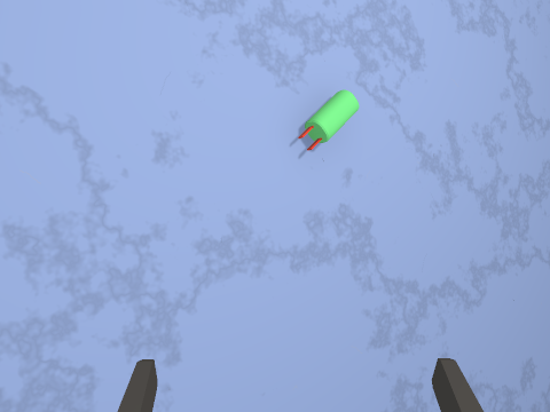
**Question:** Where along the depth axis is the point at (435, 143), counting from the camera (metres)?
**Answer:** 0.506 metres.

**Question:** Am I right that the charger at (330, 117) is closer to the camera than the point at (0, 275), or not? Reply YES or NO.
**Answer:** NO

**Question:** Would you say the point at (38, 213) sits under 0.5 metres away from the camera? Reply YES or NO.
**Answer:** YES

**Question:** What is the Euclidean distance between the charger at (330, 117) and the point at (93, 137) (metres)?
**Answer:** Looks like 0.188 metres.

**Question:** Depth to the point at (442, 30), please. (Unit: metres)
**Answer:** The point at (442, 30) sits about 0.521 metres away.

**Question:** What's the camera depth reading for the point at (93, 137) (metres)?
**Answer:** That's 0.333 metres.

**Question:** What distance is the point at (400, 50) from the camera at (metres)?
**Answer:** Depth: 0.487 metres.

